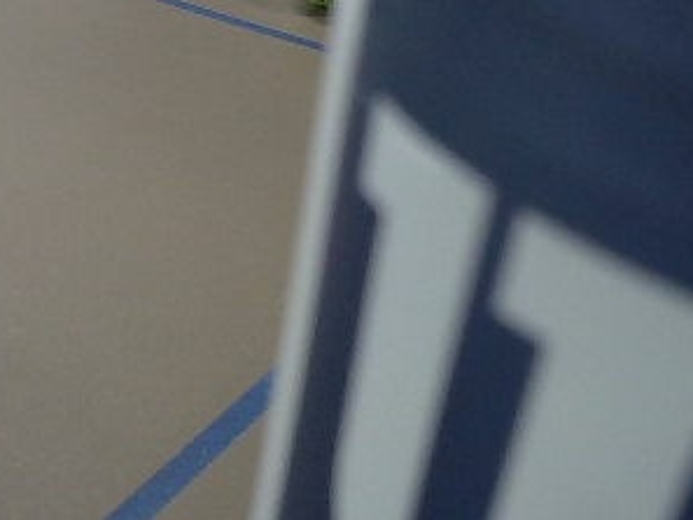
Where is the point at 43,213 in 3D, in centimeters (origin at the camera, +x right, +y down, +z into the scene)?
(-11.8, -1.8, 43.0)

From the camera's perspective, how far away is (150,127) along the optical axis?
1.652 feet

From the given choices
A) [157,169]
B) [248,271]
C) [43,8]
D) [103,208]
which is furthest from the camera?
[43,8]

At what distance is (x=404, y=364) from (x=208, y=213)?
0.338m

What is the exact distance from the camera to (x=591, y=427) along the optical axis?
0.105 meters

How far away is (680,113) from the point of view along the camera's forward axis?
3.66 inches

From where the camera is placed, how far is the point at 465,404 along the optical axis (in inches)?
4.16

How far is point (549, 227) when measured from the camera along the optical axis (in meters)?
0.099

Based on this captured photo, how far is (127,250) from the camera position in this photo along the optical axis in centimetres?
41.2

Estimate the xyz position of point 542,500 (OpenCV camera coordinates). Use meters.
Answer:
(0.020, 0.024, 0.108)

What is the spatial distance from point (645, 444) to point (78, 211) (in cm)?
35.9

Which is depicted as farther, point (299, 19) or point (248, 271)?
point (299, 19)

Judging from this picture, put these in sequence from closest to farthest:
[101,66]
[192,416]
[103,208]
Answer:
[192,416], [103,208], [101,66]

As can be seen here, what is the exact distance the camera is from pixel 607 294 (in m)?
0.097

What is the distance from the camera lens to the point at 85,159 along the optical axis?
1.546 ft

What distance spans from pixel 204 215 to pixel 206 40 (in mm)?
195

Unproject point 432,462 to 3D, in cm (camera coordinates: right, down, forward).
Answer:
(0.9, 2.0, 10.8)

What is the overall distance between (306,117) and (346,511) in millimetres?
424

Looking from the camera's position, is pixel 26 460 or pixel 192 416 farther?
pixel 192 416

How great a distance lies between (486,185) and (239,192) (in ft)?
1.187

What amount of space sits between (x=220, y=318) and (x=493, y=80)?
0.287 metres

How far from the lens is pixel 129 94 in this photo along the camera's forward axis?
534mm

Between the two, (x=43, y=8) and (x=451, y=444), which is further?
(x=43, y=8)
